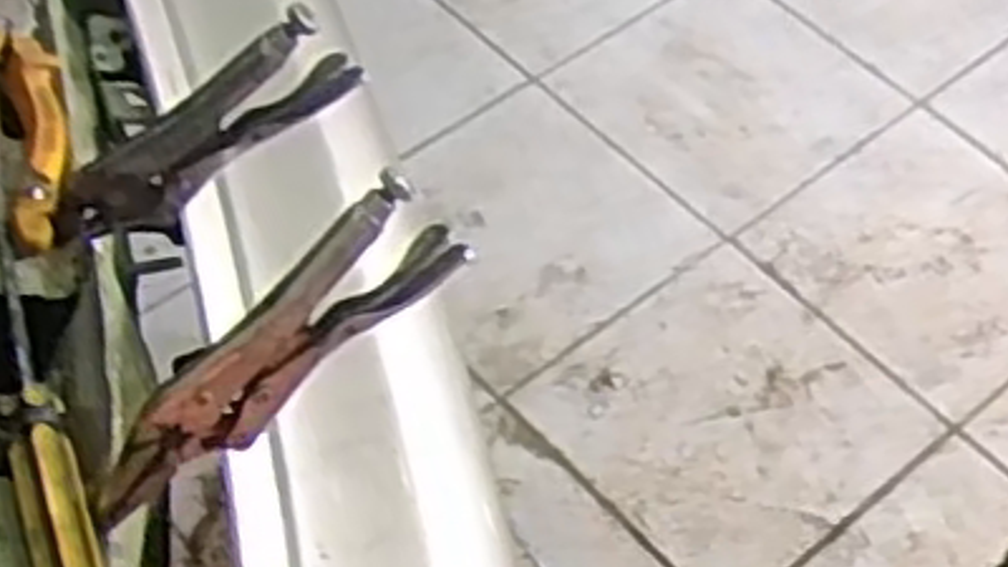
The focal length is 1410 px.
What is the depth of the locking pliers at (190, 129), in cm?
52.5
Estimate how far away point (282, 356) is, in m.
0.456
